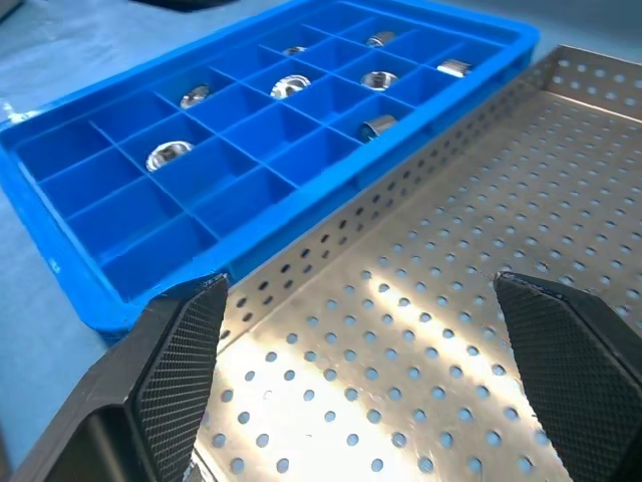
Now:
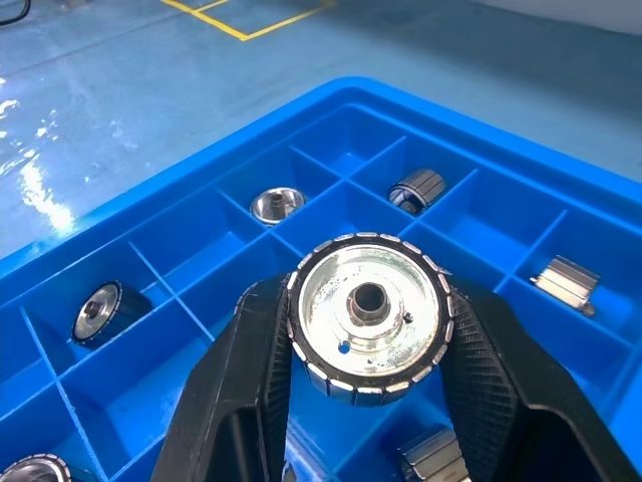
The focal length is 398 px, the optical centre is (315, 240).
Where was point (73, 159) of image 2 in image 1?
[128, 52]
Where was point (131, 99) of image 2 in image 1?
[164, 19]
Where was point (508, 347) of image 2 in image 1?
on the gripper
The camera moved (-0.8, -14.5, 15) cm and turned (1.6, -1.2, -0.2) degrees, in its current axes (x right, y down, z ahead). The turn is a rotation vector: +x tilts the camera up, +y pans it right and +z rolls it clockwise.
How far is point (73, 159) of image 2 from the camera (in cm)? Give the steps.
In image 1: (128, 52)
Lens distortion: small
Corrected for the turn = (128, 52) rotated by (-1.6, 1.2, 0.2) degrees = (141, 66)
Disparity in y = 66 - 159 = -93 px
Pixels from centre = 66 - 240 = -174 px
Depth = (focal length * move down - pixels from centre * move ahead) / disparity = (398 * (-14.5) - (-174) * 15) / (-93) = (-5771 - (-2610)) / (-93) = -3161 / (-93) = 34.0 cm
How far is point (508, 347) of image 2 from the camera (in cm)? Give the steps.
In image 1: it moves with the camera, so can't triangulate
Depth by eye ≈ 6.6 cm
